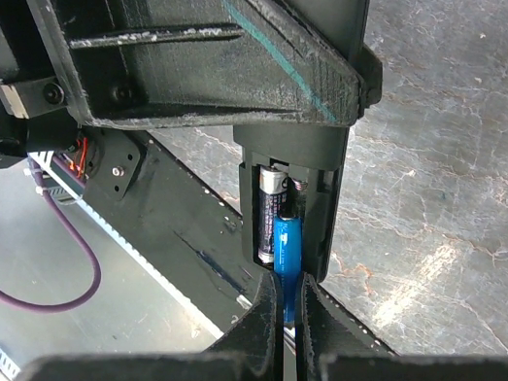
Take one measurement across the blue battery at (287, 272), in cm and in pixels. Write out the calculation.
Physical size ≈ 4.1 cm
Edge pixels: (287, 218), (287, 326)
Size in the image = 326 - 218 = 108 px
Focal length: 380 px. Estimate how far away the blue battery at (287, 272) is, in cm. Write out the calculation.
Distance from the camera = focal length × physical size / size in the image = 380 × 4.1 / 108 = 14.4 cm
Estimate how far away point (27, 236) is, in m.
0.484
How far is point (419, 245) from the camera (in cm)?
29.2
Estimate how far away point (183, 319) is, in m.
0.410
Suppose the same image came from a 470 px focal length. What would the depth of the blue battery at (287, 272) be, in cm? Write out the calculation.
Distance from the camera = focal length × physical size / size in the image = 470 × 4.1 / 108 = 17.8 cm
